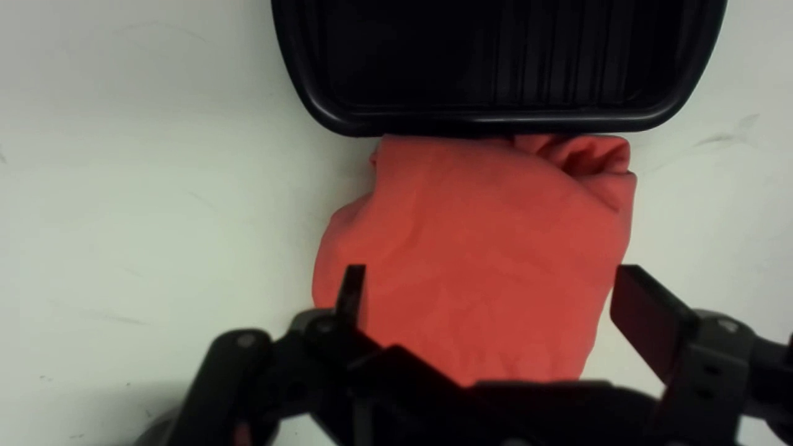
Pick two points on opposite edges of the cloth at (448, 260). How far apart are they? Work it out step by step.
True size ≈ 17.4 cm
Opposite edges: (316, 260), (621, 260)
Size in the image = 621 − 316 = 305 px
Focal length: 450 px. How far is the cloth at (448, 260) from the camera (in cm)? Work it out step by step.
Depth = focal length × true size / size in the image = 450 × 17.4 / 305 = 25.7 cm
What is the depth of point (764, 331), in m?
0.362
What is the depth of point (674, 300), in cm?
12.9
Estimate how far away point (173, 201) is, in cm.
30.2
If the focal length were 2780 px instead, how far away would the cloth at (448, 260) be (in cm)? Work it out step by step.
Depth = focal length × true size / size in the image = 2780 × 17.4 / 305 = 158.6 cm
